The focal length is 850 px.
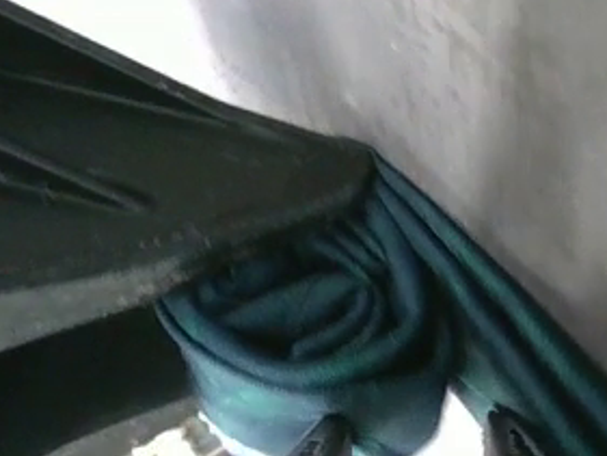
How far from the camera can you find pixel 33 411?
0.540 ft

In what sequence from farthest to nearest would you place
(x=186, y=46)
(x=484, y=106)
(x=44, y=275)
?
(x=186, y=46), (x=44, y=275), (x=484, y=106)

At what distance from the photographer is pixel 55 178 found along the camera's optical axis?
13.7cm

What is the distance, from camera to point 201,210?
133 millimetres

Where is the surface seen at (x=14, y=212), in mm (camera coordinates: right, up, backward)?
(-43, 2, -136)

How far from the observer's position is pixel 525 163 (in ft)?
0.32

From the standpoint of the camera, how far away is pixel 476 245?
12.2 cm

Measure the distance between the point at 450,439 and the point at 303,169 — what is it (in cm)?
8.1

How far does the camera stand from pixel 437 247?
0.419 ft

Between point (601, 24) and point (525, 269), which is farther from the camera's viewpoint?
point (525, 269)

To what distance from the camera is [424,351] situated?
0.13 metres

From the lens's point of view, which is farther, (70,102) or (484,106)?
(70,102)

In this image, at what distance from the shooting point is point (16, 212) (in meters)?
0.14

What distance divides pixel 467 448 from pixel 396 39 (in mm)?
97

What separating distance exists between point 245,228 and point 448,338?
1.43 inches

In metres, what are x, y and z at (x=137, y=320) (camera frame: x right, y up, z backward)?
(-0.031, -0.018, -0.168)

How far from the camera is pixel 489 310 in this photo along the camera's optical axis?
121 millimetres

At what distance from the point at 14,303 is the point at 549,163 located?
0.08m

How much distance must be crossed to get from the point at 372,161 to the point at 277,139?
0.02 m

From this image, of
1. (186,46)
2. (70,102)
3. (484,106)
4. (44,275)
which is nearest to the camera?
(484,106)

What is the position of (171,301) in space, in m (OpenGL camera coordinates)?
(-0.020, -0.012, -0.139)

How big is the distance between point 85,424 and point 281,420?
0.150 ft

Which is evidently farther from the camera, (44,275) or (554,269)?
(44,275)
